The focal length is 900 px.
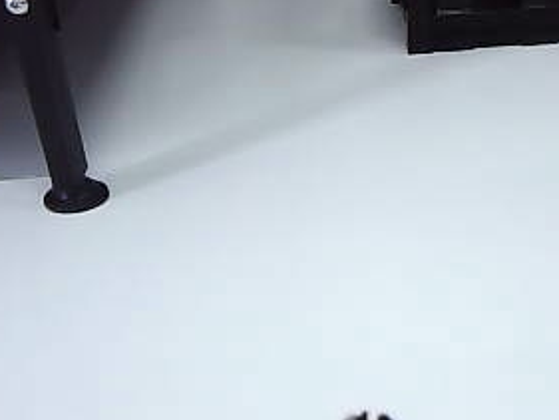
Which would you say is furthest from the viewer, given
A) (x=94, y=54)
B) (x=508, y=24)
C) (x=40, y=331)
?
(x=94, y=54)

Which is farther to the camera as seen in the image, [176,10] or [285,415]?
[176,10]

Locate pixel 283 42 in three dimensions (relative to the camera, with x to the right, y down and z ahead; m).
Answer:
(0.003, -0.107, 0.588)

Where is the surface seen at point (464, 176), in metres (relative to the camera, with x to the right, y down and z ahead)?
(0.086, -0.016, 0.417)

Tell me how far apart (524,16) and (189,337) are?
0.33 metres

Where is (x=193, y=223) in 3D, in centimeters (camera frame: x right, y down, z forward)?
(-3.7, 0.6, 40.0)

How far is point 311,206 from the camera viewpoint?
0.41m

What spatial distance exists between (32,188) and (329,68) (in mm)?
193

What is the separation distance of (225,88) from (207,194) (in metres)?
0.12

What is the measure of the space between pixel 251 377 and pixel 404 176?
15.2cm

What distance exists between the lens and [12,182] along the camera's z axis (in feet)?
1.47

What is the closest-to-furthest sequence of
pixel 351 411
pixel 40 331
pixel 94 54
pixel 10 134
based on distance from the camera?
pixel 351 411
pixel 40 331
pixel 10 134
pixel 94 54

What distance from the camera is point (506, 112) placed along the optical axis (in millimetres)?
471

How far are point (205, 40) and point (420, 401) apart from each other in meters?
0.37

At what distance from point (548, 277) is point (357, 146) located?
0.469ft

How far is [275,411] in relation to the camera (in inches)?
11.47

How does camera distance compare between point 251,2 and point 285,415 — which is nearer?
point 285,415

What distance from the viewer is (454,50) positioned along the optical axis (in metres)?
0.55

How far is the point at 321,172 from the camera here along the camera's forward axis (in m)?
0.43

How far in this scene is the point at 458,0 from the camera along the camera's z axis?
571 mm

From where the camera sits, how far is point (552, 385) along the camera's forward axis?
0.29 meters

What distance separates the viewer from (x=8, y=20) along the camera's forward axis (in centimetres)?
37.2
